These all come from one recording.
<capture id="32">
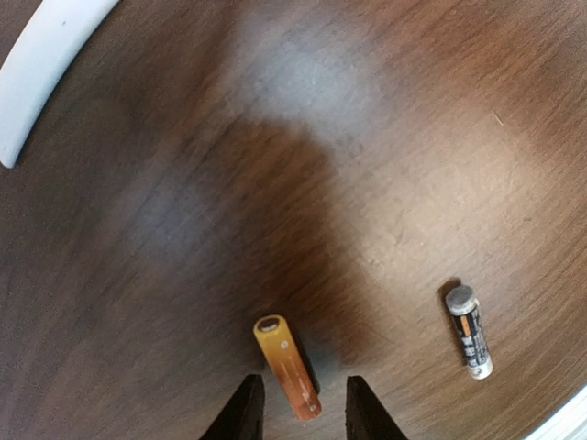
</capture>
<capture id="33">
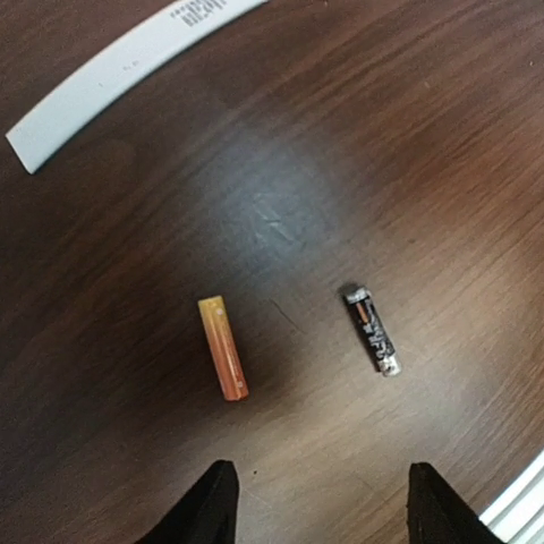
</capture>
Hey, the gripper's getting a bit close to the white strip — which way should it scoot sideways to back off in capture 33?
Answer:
right
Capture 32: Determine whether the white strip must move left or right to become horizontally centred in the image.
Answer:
right
